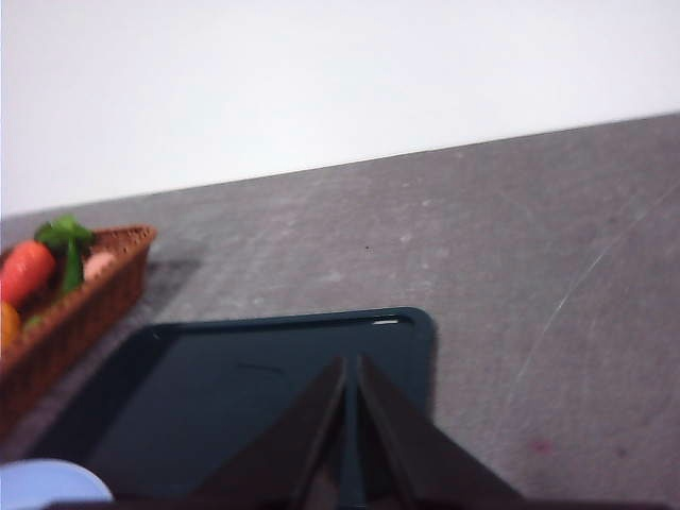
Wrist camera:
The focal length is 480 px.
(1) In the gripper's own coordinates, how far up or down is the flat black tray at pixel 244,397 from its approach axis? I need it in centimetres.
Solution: 13.8 down
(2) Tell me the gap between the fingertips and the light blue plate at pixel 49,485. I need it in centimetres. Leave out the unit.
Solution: 26.0
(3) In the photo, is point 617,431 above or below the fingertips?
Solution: below
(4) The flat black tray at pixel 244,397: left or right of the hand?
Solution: left
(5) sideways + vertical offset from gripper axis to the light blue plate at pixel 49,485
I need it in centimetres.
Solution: 17.7 to the left / 15.7 down
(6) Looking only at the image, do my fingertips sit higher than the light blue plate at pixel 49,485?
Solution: yes
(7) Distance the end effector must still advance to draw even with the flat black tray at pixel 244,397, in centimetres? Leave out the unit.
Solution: 16.6
